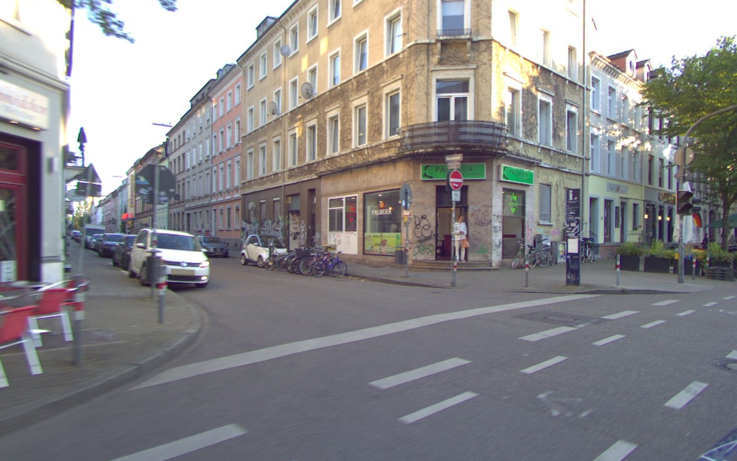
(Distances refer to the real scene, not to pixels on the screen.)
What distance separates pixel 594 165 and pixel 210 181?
108 ft

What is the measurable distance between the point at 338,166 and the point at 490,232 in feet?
27.0

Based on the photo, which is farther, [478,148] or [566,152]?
[566,152]

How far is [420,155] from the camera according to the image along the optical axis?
58.3 ft

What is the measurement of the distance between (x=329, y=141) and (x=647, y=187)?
2088 centimetres

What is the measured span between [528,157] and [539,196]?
213cm

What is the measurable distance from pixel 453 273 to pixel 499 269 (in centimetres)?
347

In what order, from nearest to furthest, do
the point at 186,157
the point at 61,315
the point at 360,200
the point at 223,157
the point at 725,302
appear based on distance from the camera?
the point at 61,315
the point at 725,302
the point at 360,200
the point at 223,157
the point at 186,157

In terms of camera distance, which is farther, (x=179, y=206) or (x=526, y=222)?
(x=179, y=206)

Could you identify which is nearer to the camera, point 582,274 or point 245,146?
point 582,274

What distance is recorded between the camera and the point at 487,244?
17.6 metres

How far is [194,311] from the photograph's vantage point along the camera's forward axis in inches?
348

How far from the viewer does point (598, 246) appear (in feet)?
81.7

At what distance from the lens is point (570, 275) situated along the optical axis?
13.7 metres

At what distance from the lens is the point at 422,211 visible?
17846 millimetres

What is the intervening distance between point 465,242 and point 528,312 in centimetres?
877

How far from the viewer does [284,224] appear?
28.3 m

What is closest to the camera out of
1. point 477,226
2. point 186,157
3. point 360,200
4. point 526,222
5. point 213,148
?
point 477,226

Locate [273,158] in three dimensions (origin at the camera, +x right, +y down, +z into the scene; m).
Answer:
(-6.43, -4.67, 29.97)

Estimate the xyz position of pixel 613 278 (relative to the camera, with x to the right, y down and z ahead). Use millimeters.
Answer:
(7983, 1518, 14801)

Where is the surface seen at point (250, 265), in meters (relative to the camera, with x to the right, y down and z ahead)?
(-5.77, 1.61, 21.52)

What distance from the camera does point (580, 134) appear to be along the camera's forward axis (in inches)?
895

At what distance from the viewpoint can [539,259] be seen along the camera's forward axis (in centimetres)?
1860
